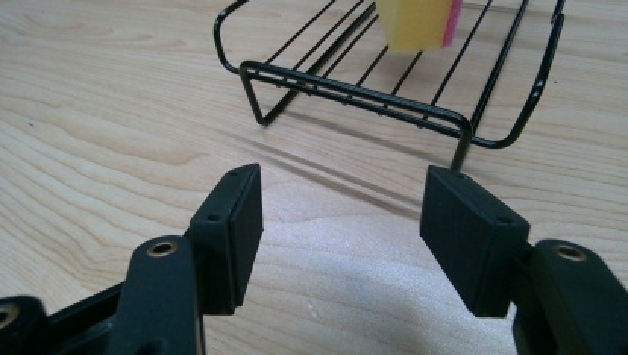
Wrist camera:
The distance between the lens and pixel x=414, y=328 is 11.9 cm.
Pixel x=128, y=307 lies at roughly 5.3 cm from the camera.
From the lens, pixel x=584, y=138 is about 16.1 cm away.
